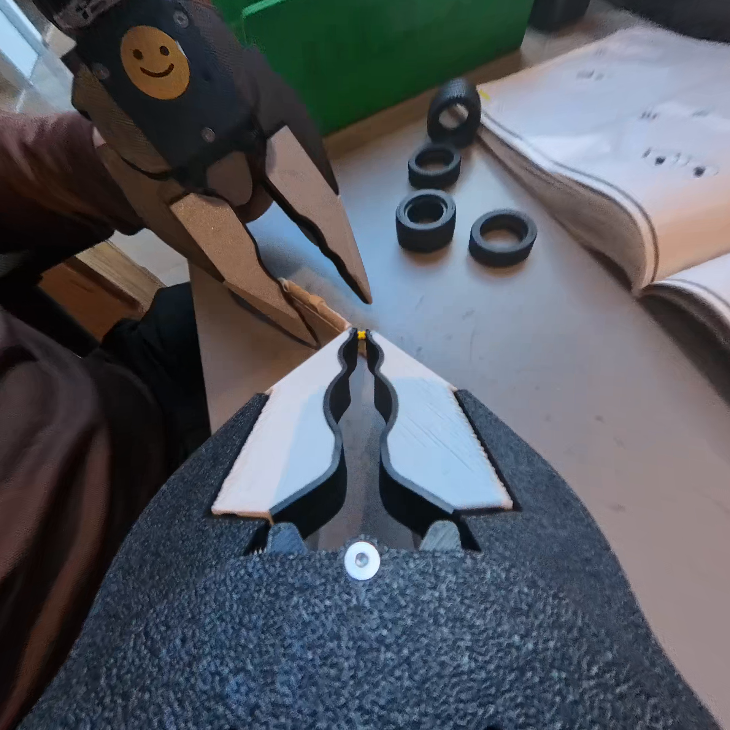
**From the viewpoint of this shot, is the green bin at <395, 51> under 13 cm away?**
No.

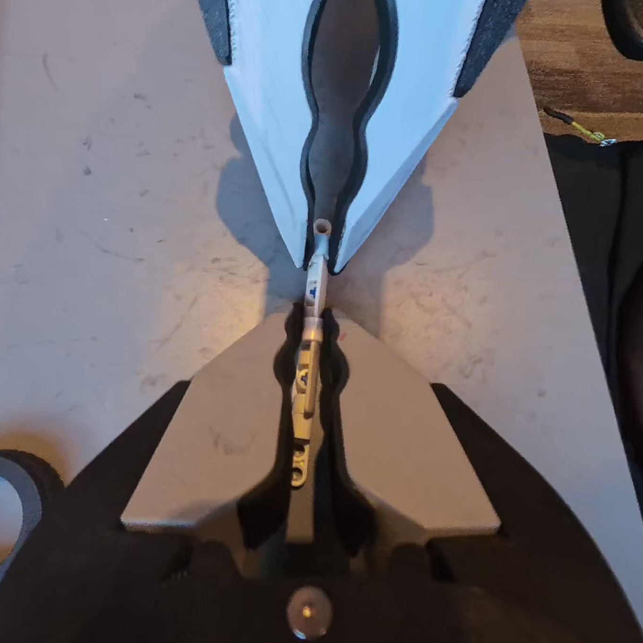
**From the viewpoint of this shot, is the grey table at <80, 235> under 8 cm away?**
No.

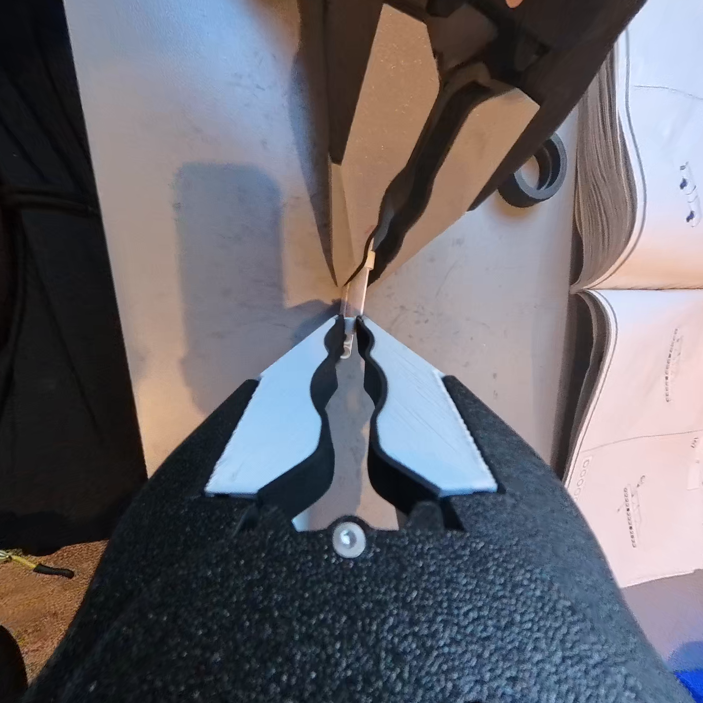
**From the viewpoint of this shot, is pixel <643, 290> under 9.4 cm away?**
No.

